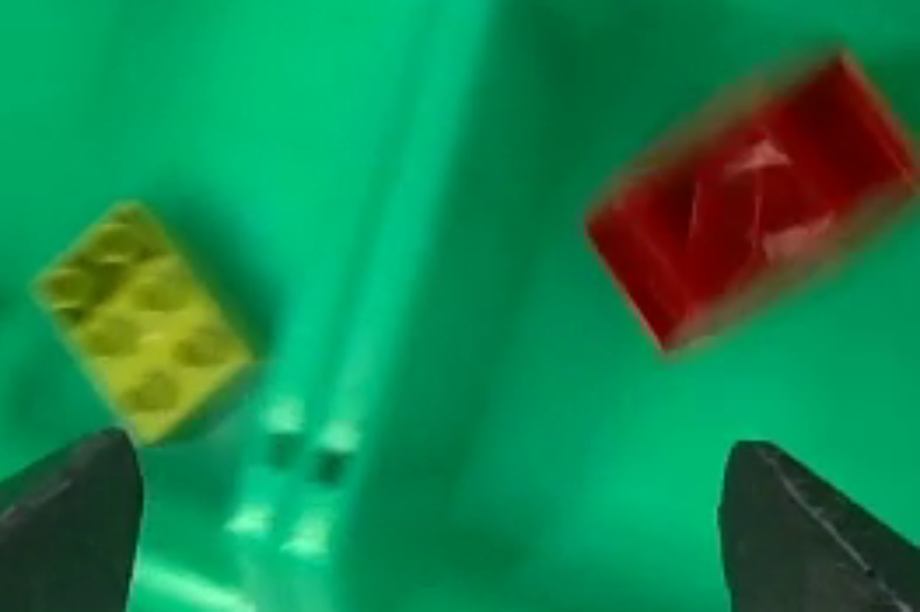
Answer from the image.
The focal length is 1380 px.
**With left and right reversed by mistake, which of the yellow brick at pixel <152, 319> or the red brick at pixel <753, 197> would be picked as 'the one on the left'?**
The red brick.

**To pan the camera from the red brick at pixel <753, 197> toward the yellow brick at pixel <152, 319>, which way should it turn, left or right?**
Left.

**Suppose the gripper picks items starting from the bottom of the frame and working up. Which of the yellow brick at pixel <152, 319> or the red brick at pixel <753, 197> does it pick first?**
The yellow brick.

